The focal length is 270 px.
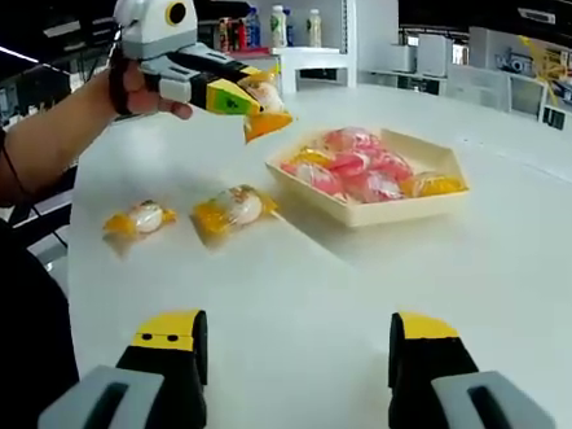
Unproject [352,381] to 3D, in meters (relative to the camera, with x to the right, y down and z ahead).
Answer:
(0.032, 0.085, 0.115)

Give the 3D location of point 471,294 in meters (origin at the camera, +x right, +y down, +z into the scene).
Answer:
(0.123, 0.058, 0.147)

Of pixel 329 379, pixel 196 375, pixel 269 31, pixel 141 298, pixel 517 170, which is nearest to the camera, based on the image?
pixel 196 375

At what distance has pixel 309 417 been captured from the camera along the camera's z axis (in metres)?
0.101

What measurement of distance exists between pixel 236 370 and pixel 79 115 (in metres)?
0.323

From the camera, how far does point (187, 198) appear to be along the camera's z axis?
0.279 meters

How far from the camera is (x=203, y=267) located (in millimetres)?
192

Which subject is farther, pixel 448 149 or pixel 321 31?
pixel 321 31

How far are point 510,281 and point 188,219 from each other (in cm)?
27.8

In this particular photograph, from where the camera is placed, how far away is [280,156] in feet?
0.926

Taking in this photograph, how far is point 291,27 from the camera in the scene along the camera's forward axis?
986mm

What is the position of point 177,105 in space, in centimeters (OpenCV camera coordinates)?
(-12.2, -11.8, 27.0)

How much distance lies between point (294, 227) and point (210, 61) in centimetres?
18.4

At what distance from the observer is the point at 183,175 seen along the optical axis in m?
0.333

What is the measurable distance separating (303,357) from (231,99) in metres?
0.190

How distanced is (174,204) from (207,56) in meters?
0.159

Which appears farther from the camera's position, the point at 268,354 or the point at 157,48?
the point at 157,48

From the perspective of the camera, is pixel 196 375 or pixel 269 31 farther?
pixel 269 31

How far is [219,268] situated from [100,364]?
0.111 metres

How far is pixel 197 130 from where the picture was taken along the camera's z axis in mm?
520

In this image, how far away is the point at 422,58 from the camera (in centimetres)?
193.6

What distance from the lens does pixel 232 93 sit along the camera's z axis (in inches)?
7.86

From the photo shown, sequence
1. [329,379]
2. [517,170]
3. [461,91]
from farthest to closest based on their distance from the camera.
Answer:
1. [461,91]
2. [517,170]
3. [329,379]
